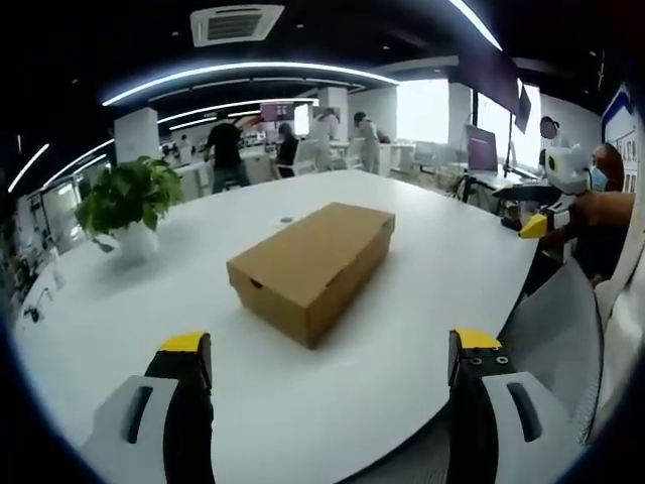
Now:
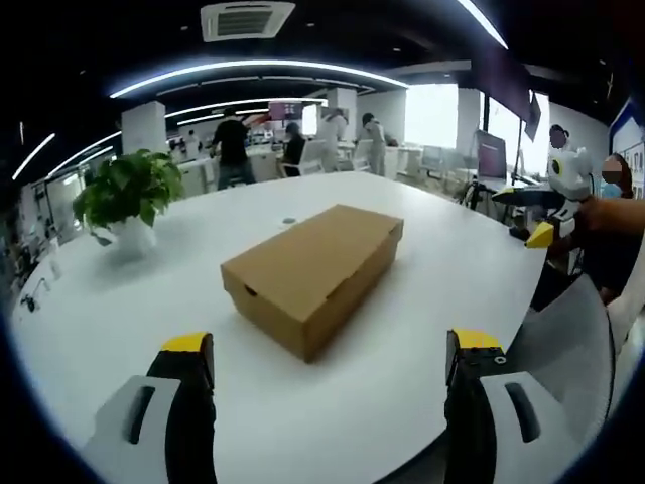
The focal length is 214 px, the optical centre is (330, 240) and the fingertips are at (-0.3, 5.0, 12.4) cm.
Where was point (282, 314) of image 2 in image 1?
[285, 301]
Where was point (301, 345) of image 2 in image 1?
[304, 331]
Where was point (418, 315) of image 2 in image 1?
[413, 304]
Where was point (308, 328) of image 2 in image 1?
[310, 316]
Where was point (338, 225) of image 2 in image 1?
[333, 222]
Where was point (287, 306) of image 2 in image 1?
[290, 294]
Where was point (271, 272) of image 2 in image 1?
[273, 267]
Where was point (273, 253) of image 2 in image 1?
[274, 250]
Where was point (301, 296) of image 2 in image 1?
[302, 286]
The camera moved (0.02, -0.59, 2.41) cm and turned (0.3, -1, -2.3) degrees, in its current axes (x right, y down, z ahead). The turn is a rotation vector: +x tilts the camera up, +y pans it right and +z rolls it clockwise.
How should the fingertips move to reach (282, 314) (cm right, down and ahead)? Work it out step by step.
Match in image 1: (285, 301)
Lens distortion: too large to triangulate
Depth ≈ 20.7 cm
Right of the camera ≈ -4.9 cm
Down from the camera ≈ 7.6 cm
From the fingertips = (right, down, depth) - fingertips = (-4.9, 7.6, 20.7) - (-0.3, 5.0, 12.4) = (-4.6, 2.6, 8.3) cm
Is that point where the fingertips would close? no
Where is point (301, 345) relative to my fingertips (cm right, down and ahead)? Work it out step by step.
Match in image 1: (304, 331)
Lens distortion: too large to triangulate
Depth ≈ 21.6 cm
Right of the camera ≈ -3.2 cm
Down from the camera ≈ 11.6 cm
From the fingertips = (right, down, depth) - fingertips = (-3.2, 11.6, 21.6) - (-0.3, 5.0, 12.4) = (-2.9, 6.6, 9.2) cm
Is that point where the fingertips would close? no
